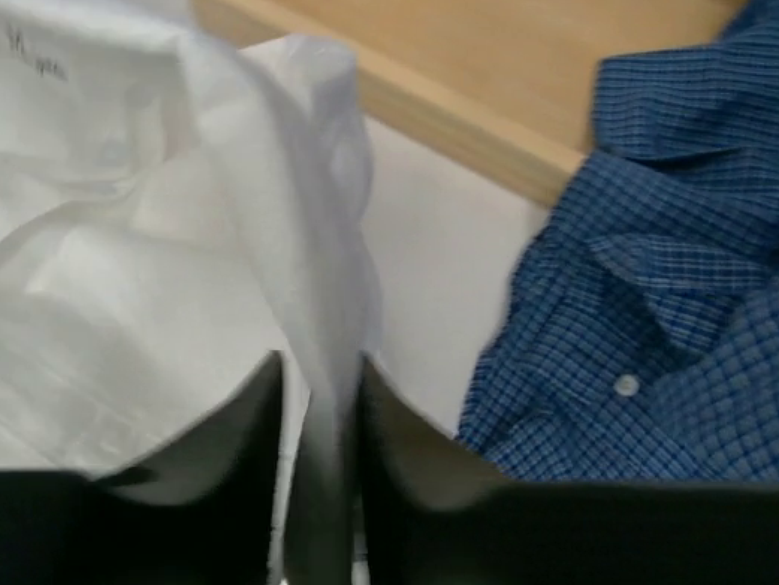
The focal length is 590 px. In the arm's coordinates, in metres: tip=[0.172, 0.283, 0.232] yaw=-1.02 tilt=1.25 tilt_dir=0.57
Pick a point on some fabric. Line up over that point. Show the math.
Fabric: at (649, 356)
Going straight down, the gripper lands at: (341, 449)
Offset right in the picture ≈ 0.184 m
Offset up in the picture ≈ 0.050 m
Picture right, in the arm's axes = (cos(yaw), sin(yaw)) = (cos(-1.02), sin(-1.02)) = (0.523, -0.852)
Picture up, in the arm's axes = (-sin(yaw), cos(yaw)) = (0.852, 0.523)
Move = offset right × picture right + offset up × picture up = 0.184 × (0.523, -0.852) + 0.050 × (0.852, 0.523) = (0.139, -0.131) m
Goal = tip + move = (0.172, 0.283) + (0.139, -0.131) = (0.311, 0.152) m
Distance to move = √(0.139² + (-0.131)²) = 0.191 m
Lined up to begin with (within 0.02 m)? 0.191 ≥ 0.02, so no
